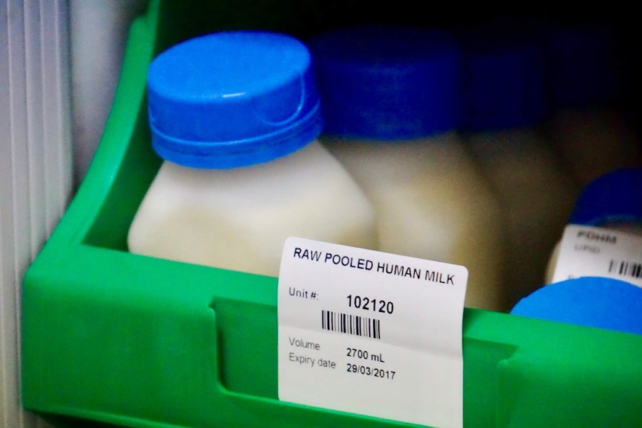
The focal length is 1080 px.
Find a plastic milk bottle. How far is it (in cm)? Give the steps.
Location: (410, 147)
Edges: (354, 28), (488, 307)
Span in pixels = √((488 − 354)² + (307 − 28)²) = 310 px
Real span ≈ 8.4 cm
Distance from the camera = focal length × real span ÷ span in pixels = 1080 × 8.4 ÷ 310 = 29.3 cm
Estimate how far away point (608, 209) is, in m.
0.279
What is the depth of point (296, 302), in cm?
24.9
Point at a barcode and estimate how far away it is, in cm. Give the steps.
Location: (351, 324)
Edges: (321, 318), (380, 330)
Span in pixels = √((380 − 321)² + (330 − 318)²) = 60 px
Real span ≈ 1.4 cm
Distance from the camera = focal length × real span ÷ span in pixels = 1080 × 1.4 ÷ 60 = 25.2 cm
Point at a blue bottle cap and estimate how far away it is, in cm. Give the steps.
Location: (232, 100)
Edges: (149, 112), (314, 88)
Span in pixels = √((314 − 149)² + (112 − 88)²) = 167 px
Real span ≈ 4.1 cm
Distance from the camera = focal length × real span ÷ span in pixels = 1080 × 4.1 ÷ 167 = 26.5 cm
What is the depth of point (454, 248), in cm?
28.9
